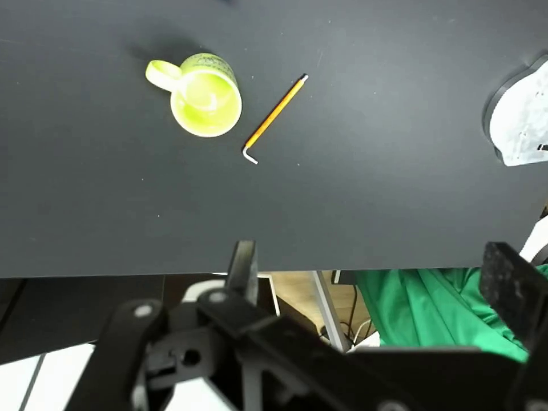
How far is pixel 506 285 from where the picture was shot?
0.139m

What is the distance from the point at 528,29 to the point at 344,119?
0.316m

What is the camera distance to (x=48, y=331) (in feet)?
3.617

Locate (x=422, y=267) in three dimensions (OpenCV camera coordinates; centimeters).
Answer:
(32.0, 13.3, 88.5)

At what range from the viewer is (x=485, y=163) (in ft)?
2.500

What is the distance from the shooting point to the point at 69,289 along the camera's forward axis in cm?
121.2

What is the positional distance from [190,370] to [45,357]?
120.9cm

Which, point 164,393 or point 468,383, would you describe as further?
point 164,393

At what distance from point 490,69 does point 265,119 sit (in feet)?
1.230

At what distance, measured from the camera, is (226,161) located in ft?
2.243

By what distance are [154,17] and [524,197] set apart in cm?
74.7

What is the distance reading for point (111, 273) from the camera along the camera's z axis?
77.2 centimetres

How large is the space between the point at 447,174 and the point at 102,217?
0.612 meters

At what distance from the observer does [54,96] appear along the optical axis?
594mm

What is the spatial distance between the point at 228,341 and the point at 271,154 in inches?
23.42

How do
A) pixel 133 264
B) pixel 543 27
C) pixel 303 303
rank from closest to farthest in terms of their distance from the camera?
1. pixel 543 27
2. pixel 133 264
3. pixel 303 303

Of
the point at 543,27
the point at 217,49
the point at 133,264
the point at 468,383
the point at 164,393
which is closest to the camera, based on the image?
the point at 468,383

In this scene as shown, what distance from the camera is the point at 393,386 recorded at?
7.3 cm

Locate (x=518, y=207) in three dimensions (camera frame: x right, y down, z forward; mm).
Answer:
(499, 4, 833)

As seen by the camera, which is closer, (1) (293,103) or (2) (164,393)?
(2) (164,393)

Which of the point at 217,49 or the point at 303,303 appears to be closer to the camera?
the point at 217,49

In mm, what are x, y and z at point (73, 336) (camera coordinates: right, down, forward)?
(-520, 341, 1113)

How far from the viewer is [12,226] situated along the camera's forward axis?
69.2 centimetres
